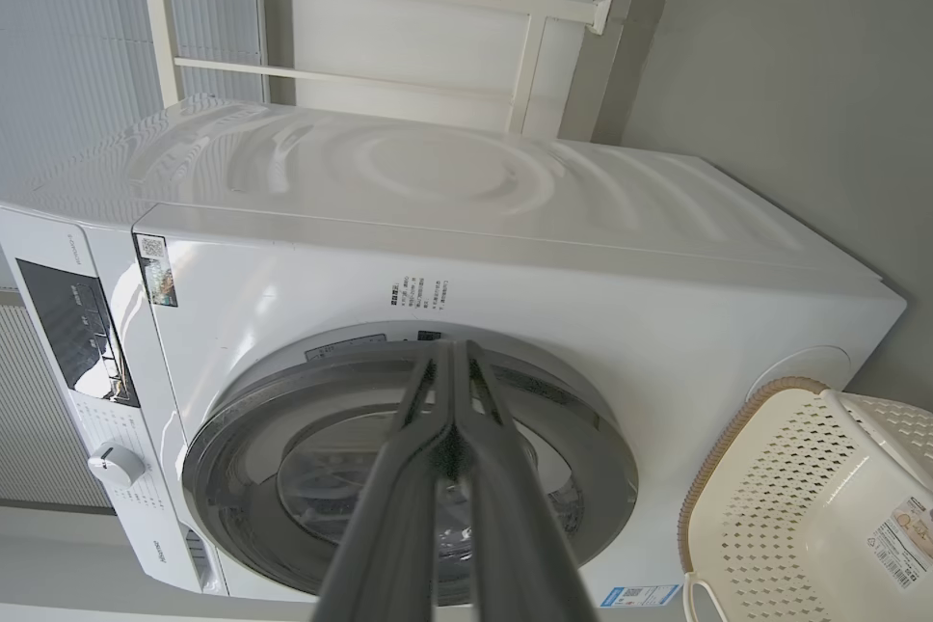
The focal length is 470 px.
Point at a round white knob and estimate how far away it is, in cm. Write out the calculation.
Pixel: (114, 463)
Edges: (99, 448), (134, 483)
Size in pixels = √((134 − 99)² + (483 − 448)²) = 49 px
Real size ≈ 5.6 cm
Depth = focal length × real size / size in pixels = 470 × 5.6 / 49 = 53.7 cm
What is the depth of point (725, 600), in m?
0.492
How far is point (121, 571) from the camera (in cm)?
179.3
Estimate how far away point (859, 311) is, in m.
0.429
